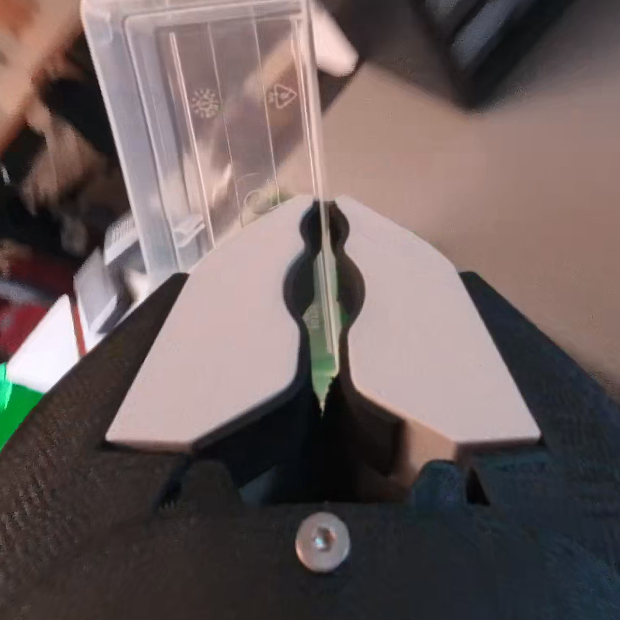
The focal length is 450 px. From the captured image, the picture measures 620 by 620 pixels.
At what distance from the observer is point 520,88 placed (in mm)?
324

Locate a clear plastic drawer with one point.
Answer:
(210, 70)

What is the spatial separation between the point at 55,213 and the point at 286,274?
7.387 ft

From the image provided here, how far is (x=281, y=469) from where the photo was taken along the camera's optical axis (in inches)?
10.30

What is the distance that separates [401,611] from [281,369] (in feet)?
0.120

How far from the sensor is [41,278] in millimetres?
1967

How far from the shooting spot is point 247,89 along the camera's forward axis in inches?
4.96

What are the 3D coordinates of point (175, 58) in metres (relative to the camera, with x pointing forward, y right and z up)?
(0.120, -0.039, 0.074)

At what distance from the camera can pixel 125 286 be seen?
575 mm

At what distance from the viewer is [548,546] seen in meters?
0.053

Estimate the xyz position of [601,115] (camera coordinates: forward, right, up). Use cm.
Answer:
(28.1, 20.1, 13.6)

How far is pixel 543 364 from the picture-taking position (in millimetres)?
76

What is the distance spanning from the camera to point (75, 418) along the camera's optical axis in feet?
0.236
